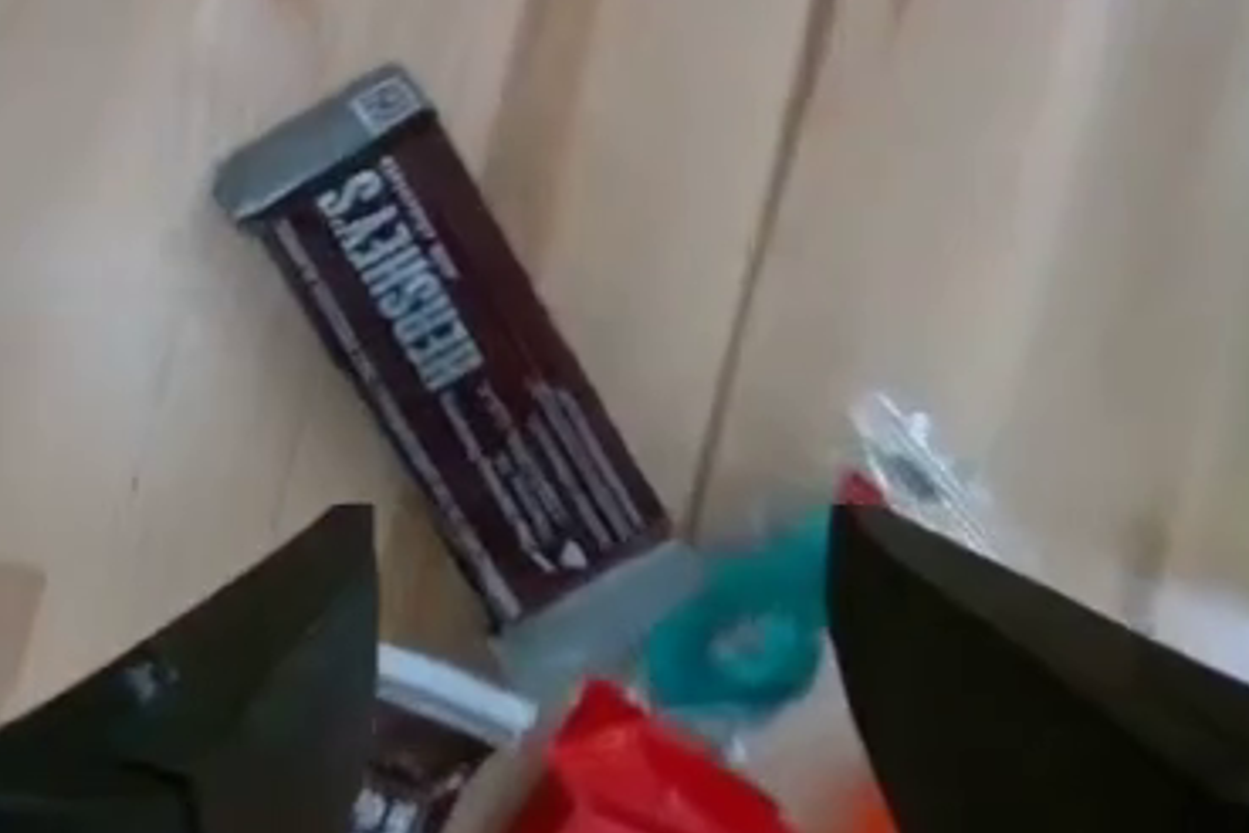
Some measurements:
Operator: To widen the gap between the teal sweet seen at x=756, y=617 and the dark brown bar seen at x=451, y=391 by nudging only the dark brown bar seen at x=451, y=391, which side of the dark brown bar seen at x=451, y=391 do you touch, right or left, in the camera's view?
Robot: right
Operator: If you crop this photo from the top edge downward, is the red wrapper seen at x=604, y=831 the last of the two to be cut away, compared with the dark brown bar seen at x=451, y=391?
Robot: yes
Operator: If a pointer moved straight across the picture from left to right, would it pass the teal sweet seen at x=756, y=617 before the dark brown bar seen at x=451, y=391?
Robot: no
